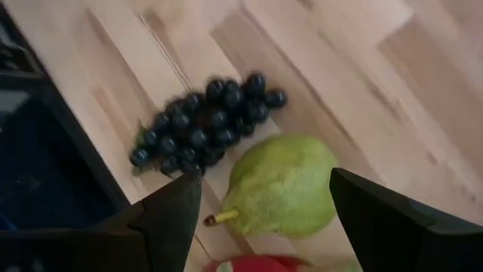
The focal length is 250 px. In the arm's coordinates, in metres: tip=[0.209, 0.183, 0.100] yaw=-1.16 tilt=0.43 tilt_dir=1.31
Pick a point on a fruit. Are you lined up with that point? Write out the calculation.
Fruit: at (275, 98)
Spot straight below the gripper: (290, 156)
Offset right in the image: about -0.017 m
Offset up in the image: about 0.039 m
Image right, in the arm's axes = (cos(yaw), sin(yaw)) = (cos(-1.16), sin(-1.16)) = (0.399, -0.917)
Image up, in the arm's axes = (-sin(yaw), cos(yaw)) = (0.917, 0.399)
Move = offset right * image right + offset up * image up = -0.017 * (0.399, -0.917) + 0.039 * (0.917, 0.399) = (0.029, 0.031) m
Goal = tip + move = (0.209, 0.183) + (0.029, 0.031) = (0.238, 0.214) m
Length of the move = sqrt(0.029^2 + 0.031^2) = 0.042 m
Lined up (within 0.02 m)? 0.042 >= 0.02, so no
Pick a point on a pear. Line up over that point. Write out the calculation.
Pear: at (277, 200)
Spot straight below the gripper: (290, 156)
Offset right in the image: about -0.004 m
Offset up in the image: about -0.023 m
Image right, in the arm's axes = (cos(yaw), sin(yaw)) = (cos(-1.16), sin(-1.16)) = (0.399, -0.917)
Image up, in the arm's axes = (-sin(yaw), cos(yaw)) = (0.917, 0.399)
Move = offset right * image right + offset up * image up = -0.004 * (0.399, -0.917) + (-0.023) * (0.917, 0.399) = (-0.023, -0.006) m
Goal = tip + move = (0.209, 0.183) + (-0.023, -0.006) = (0.186, 0.177) m
Length of the move = sqrt((-0.023)^2 + (-0.006)^2) = 0.024 m
Lined up before the move (within 0.02 m)? 0.024 >= 0.02, so no
